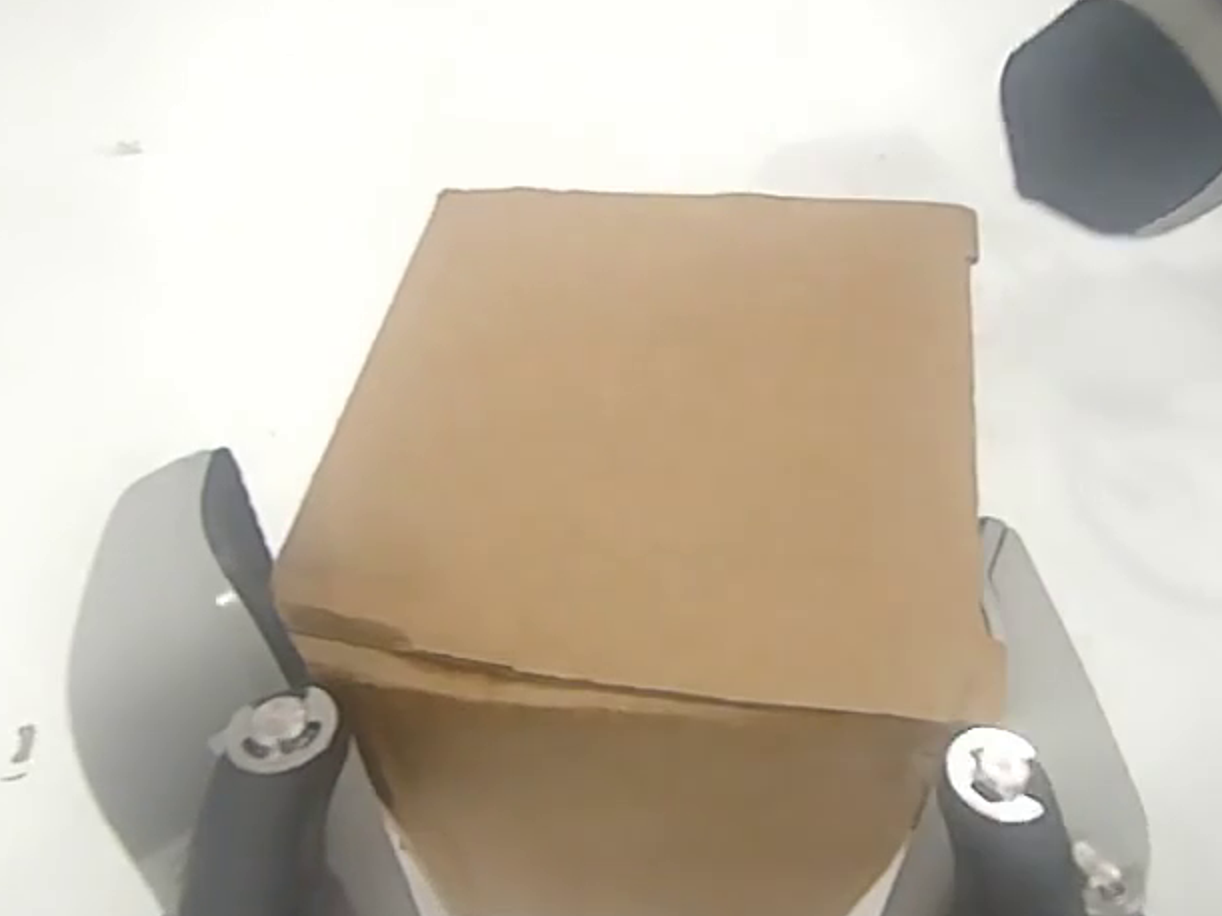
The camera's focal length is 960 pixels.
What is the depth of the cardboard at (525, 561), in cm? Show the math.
Physical size ~ 7.8 cm
Edges: (281, 557), (979, 571)
Size in pixels = sqrt((979 - 281)**2 + (571 - 557)**2) = 698 px
Depth = focal length * physical size / size in pixels = 960 * 7.8 / 698 = 10.7 cm
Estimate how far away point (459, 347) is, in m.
0.13
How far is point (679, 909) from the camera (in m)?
0.14
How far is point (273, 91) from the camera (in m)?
0.33
